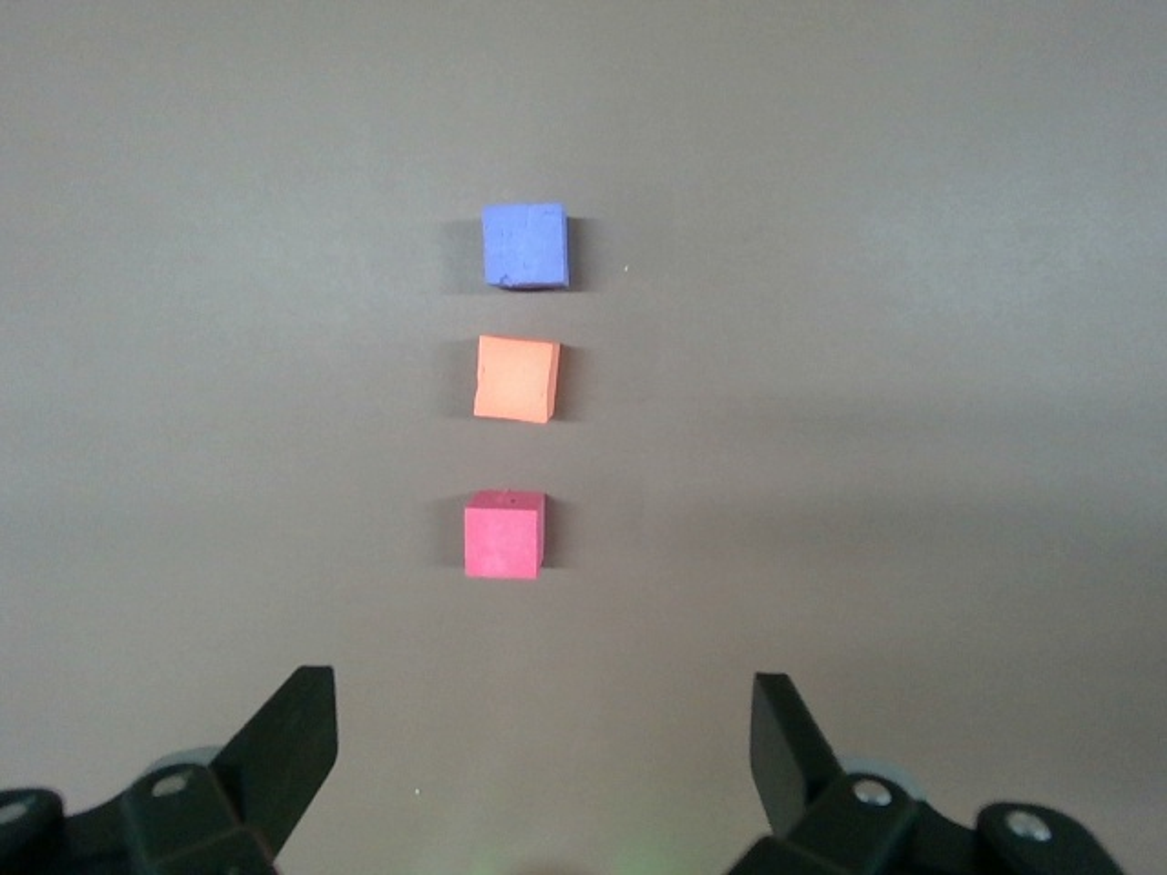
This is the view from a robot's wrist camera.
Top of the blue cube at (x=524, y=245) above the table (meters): 0.057
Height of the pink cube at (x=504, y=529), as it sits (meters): 0.053
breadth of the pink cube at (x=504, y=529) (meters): 0.063
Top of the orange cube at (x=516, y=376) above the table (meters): 0.060
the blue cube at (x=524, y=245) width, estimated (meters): 0.063
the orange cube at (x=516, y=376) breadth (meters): 0.060
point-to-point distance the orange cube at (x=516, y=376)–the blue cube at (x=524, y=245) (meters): 0.100
